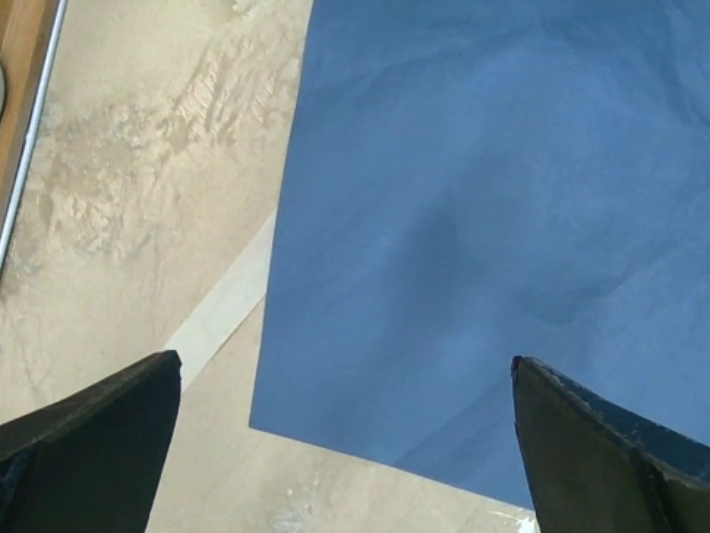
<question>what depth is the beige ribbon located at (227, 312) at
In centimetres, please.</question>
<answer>The camera is 31.2 cm from the beige ribbon located at (227, 312).</answer>
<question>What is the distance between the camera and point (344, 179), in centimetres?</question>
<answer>It's about 29.2 cm away.</answer>
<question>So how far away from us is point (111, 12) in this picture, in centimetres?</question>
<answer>It's 31.8 cm away.</answer>
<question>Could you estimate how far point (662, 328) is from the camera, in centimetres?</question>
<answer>I'd say 26.4 cm.</answer>
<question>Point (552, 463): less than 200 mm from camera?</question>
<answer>yes</answer>
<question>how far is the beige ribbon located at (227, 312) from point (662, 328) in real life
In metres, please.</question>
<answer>Somewhere around 0.220 m.</answer>
